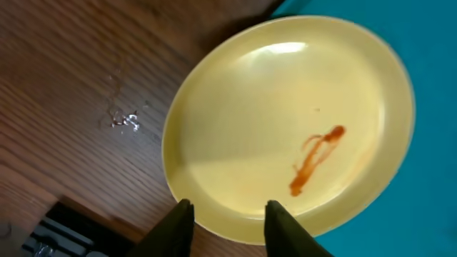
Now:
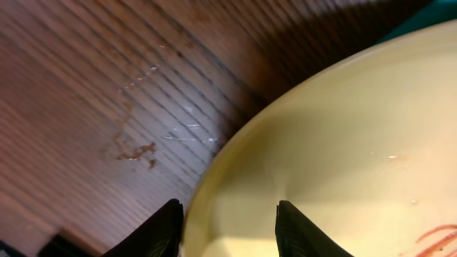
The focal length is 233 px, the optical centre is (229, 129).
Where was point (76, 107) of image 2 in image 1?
[79, 90]
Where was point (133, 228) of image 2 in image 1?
[123, 183]
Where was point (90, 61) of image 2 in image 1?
[91, 57]
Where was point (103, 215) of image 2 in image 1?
[98, 176]
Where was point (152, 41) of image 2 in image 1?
[133, 42]
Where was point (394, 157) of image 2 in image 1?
[281, 99]
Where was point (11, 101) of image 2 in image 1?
[28, 91]
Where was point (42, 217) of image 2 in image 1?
[45, 188]
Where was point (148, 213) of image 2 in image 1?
[134, 167]
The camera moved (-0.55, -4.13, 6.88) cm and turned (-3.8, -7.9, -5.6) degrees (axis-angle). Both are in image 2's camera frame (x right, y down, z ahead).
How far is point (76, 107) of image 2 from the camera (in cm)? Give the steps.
Same point in image 1: (79, 90)
Lens distortion: small
Without the rotation = (79, 90) rotated by (3.8, 7.9, 5.6) degrees = (124, 65)
Parallax in x = 124 - 76 = 48 px
Pixels from centre = 124 - 229 = -105 px
Depth = (focal length * move right - pixels from centre * move ahead) / parallax = (233 * (-0.55) - (-105) * 6.88) / 48 = (-128.15 - (-722.4)) / 48 = 594.25 / 48 = 12.4 cm
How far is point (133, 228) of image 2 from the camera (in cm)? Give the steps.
Same point in image 1: (123, 183)
Lens distortion: small
Without the rotation = (123, 183) rotated by (3.8, 7.9, 5.6) degrees = (157, 156)
Parallax in y = 156 - 228 = -72 px
Pixels from centre = 156 - 129 = 27 px
Depth = (focal length * move down - pixels from centre * move ahead) / parallax = (233 * (-4.13) - 27 * 6.88) / (-72) = (-962.29 - 185.76) / (-72) = -1148.05 / (-72) = 15.9 cm
